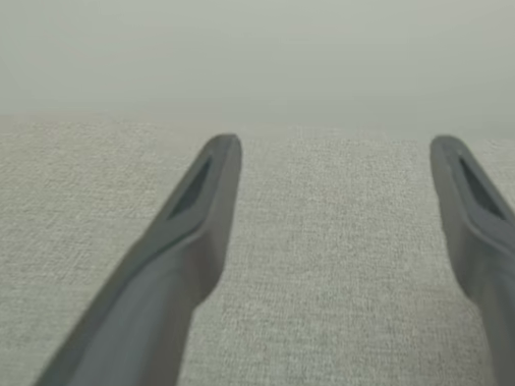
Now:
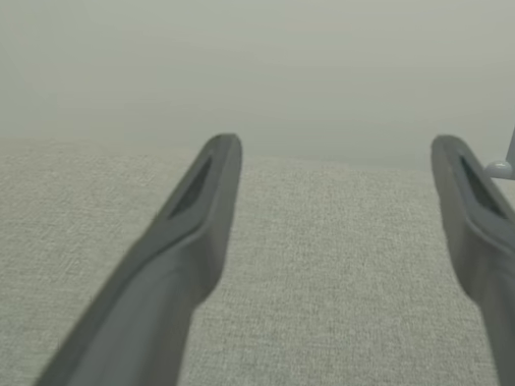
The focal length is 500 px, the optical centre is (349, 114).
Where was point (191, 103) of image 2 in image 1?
[208, 71]
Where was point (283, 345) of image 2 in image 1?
[335, 352]
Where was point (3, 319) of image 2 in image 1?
[2, 327]
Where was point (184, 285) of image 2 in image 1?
on the gripper
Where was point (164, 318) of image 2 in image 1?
on the gripper
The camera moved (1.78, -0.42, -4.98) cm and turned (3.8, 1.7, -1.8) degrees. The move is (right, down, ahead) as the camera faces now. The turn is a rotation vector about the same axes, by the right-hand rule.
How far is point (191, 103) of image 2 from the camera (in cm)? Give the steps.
Same point in image 1: (208, 71)
Lens distortion: small
Without the rotation = (208, 71) rotated by (-3.8, -1.7, 1.8) degrees = (193, 99)
Parallax in y = 99 - 103 = -4 px, too small to triangulate
Depth by eye ~ 74.3 cm
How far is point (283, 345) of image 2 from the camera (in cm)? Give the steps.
Same point in image 1: (335, 352)
Lens distortion: small
Without the rotation = (335, 352) rotated by (-3.8, -1.7, 1.8) degrees = (311, 394)
Parallax in y = 394 - 345 = 49 px
Pixels from centre = 394 - 114 = 280 px
Depth = (focal length * move down - pixels from centre * move ahead) / parallax = (500 * (-0.42) - 280 * (-4.98)) / 49 = (-210 - (-1394.4)) / 49 = 1184.4 / 49 = 24.2 cm
